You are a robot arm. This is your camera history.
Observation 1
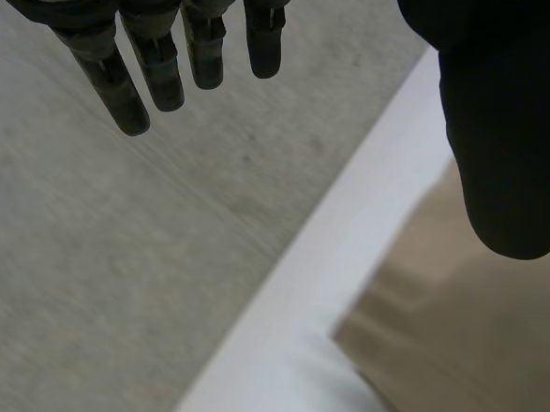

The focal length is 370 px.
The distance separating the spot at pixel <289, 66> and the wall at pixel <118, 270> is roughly 46.4cm.
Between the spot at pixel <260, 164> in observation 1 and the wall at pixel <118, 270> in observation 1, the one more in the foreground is the wall at pixel <118, 270> in observation 1.
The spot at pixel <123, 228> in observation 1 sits 54.7cm from the camera.
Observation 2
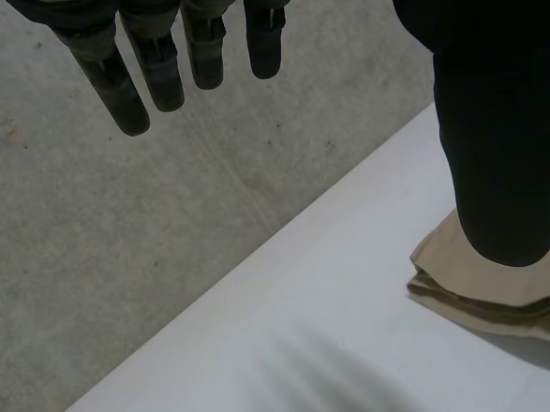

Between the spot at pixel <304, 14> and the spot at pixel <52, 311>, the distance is 72.0cm.
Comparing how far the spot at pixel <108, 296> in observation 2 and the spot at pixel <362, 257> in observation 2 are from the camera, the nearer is the spot at pixel <362, 257> in observation 2.
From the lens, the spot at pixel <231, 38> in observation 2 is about 69.7cm away.
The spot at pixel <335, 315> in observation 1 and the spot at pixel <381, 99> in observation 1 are 49.9cm apart.
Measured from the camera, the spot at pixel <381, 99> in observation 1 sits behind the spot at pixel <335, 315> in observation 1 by 32.7cm.
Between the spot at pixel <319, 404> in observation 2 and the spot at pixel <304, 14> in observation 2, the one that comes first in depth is the spot at pixel <319, 404> in observation 2.
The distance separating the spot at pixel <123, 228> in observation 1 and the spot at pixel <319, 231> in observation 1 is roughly 30.2cm.
